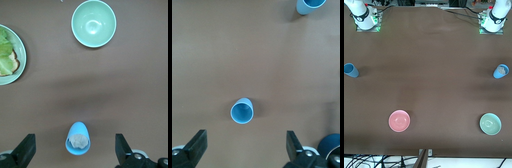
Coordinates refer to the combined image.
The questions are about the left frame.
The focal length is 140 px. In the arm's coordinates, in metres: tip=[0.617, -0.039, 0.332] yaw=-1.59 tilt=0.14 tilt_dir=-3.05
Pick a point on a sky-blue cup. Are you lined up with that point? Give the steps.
Sky-blue cup: pixel (77, 138)
Going straight down, the gripper lands at: (80, 81)
Offset right in the image: about -0.011 m
Offset up in the image: about -0.181 m
Image right, in the arm's axes = (cos(yaw), sin(yaw)) = (cos(-1.59), sin(-1.59)) = (-0.019, -1.000)
Image up, in the arm's axes = (-sin(yaw), cos(yaw)) = (1.000, -0.019)
Move = offset right * image right + offset up * image up = -0.011 * (-0.019, -1.000) + (-0.181) * (1.000, -0.019) = (-0.181, 0.014) m
Target = tip + move = (0.617, -0.039) + (-0.181, 0.014) = (0.436, -0.025) m
Distance to move = sqrt((-0.181)^2 + 0.014^2) = 0.182 m
Lined up (within 0.02 m)? 0.182 >= 0.02, so no
